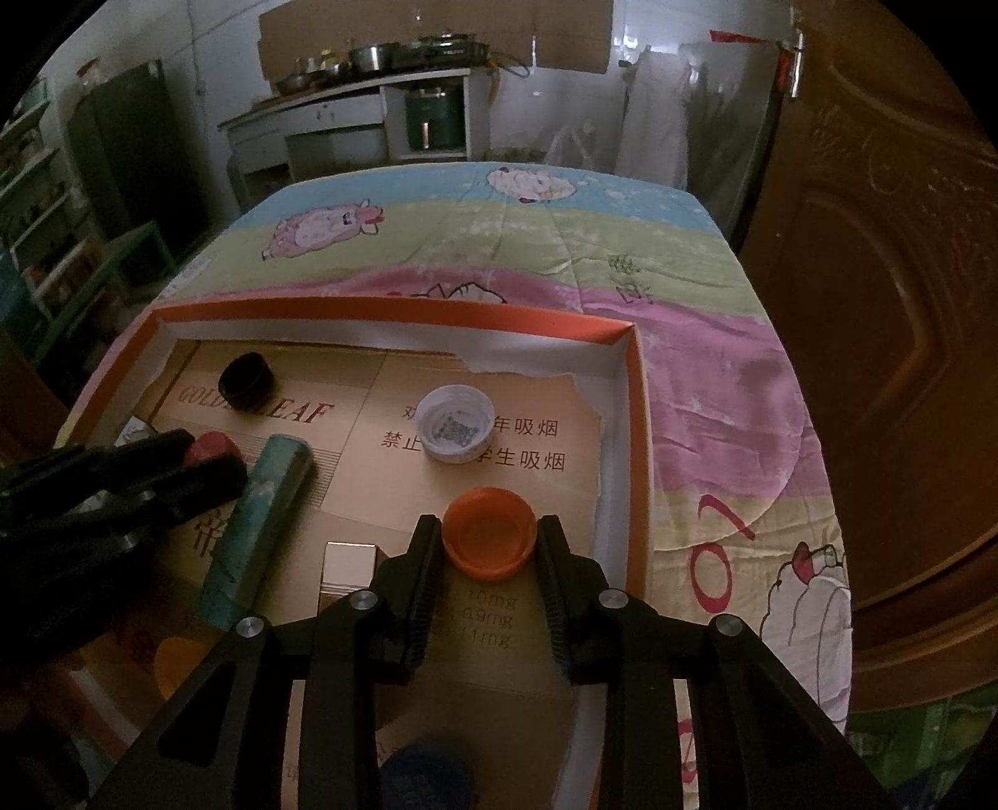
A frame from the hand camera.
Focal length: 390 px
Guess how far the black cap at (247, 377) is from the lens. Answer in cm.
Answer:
16.9 cm, roughly.
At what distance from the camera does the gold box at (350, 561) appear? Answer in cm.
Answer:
Looks like 10.4 cm.
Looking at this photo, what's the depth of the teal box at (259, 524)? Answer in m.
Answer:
I'd say 0.117 m.
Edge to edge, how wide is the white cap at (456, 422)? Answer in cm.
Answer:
3.1 cm
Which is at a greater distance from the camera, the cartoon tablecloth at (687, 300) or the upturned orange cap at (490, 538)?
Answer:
The cartoon tablecloth is further away.
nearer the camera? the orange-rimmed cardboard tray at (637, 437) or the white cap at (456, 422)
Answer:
That's the orange-rimmed cardboard tray.
